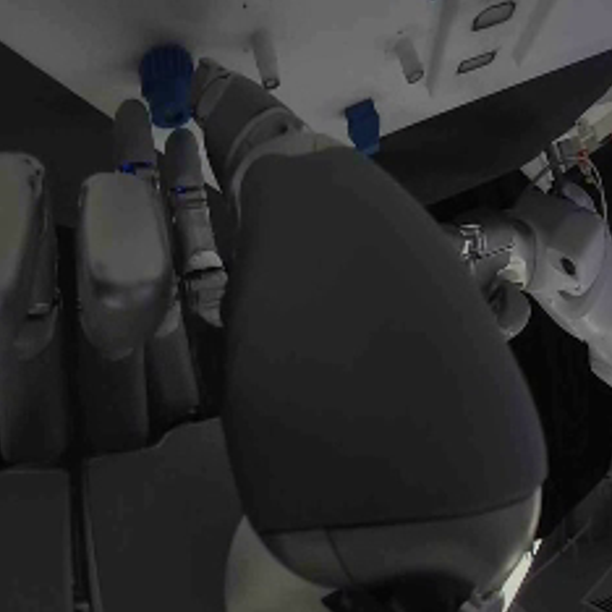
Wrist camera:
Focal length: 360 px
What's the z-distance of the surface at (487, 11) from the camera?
Approx. 12.7 centimetres.
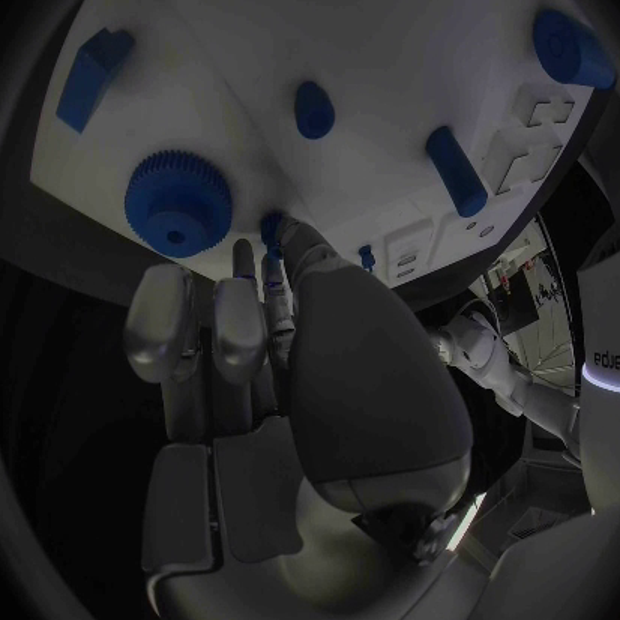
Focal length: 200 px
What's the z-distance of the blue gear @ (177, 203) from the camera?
Approx. 7.9 centimetres.
